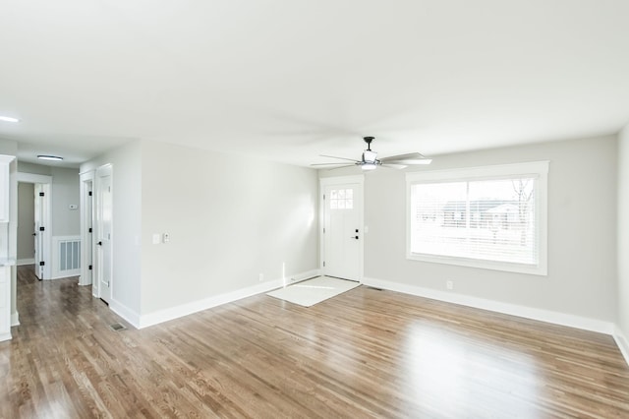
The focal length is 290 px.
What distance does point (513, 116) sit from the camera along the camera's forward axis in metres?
3.00

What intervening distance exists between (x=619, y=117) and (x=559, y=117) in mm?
602

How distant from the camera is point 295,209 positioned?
626cm

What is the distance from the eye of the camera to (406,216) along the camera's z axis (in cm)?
546

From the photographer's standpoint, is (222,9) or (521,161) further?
(521,161)

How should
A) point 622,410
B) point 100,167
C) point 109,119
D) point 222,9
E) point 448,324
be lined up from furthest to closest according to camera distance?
point 100,167 > point 448,324 > point 109,119 > point 622,410 > point 222,9

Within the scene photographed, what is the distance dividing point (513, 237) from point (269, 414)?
413 centimetres

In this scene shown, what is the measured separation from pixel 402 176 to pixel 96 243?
5.69 m

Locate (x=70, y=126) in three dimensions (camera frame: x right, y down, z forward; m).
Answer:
(-2.76, -0.94, 3.32)

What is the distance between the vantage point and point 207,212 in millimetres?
4680

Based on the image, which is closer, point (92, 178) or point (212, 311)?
point (212, 311)

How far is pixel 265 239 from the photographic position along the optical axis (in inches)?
222

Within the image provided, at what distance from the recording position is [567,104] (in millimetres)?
2668

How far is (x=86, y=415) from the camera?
225 cm

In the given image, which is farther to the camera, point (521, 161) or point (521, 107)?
point (521, 161)

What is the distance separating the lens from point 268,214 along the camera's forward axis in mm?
5699

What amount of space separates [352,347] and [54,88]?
12.0 feet

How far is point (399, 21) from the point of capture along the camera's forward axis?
1.49 m

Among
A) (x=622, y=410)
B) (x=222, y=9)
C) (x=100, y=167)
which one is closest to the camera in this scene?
(x=222, y=9)

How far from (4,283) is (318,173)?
17.5 feet

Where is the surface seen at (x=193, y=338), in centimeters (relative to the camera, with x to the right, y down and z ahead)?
(-148, 157, 357)

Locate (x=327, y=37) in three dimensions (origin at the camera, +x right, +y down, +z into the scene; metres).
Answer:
(0.07, -0.95, 1.63)

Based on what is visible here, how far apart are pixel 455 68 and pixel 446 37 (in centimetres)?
42
